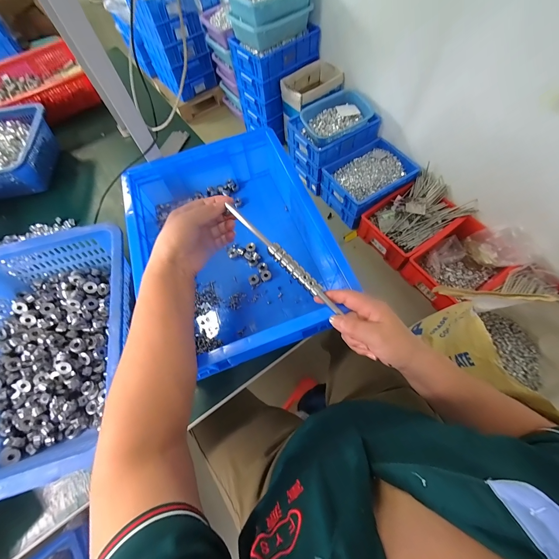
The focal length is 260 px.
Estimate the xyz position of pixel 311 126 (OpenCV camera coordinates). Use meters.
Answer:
(0.174, -0.841, 1.416)

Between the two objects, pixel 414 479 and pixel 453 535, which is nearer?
pixel 453 535

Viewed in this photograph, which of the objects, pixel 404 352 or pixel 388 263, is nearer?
pixel 404 352

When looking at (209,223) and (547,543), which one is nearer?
(547,543)

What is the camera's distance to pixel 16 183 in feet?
1.939

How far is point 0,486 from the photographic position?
288 mm

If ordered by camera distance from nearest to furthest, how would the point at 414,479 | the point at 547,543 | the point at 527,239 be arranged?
the point at 547,543 → the point at 414,479 → the point at 527,239

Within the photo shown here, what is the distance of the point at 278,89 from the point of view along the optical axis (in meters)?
1.490

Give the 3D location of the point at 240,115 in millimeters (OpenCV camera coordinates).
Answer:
(-289, -1228, 1923)

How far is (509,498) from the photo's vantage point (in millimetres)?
160

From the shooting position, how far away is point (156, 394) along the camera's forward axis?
0.270 m

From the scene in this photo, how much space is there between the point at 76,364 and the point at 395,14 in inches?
63.68

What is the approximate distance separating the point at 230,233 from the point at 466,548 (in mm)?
371

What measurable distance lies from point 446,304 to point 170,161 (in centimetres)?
115.6

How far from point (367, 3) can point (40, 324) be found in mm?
1685

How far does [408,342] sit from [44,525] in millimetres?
559

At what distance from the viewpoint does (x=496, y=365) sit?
1.849 feet

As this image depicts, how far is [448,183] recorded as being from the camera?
1322 millimetres

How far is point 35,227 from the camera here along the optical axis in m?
0.587

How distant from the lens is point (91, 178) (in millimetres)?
676

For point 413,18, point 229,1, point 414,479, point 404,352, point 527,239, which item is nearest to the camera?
point 414,479

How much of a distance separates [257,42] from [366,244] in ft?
3.798

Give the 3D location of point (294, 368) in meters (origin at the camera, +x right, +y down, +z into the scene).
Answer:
(0.067, 0.396, 1.143)
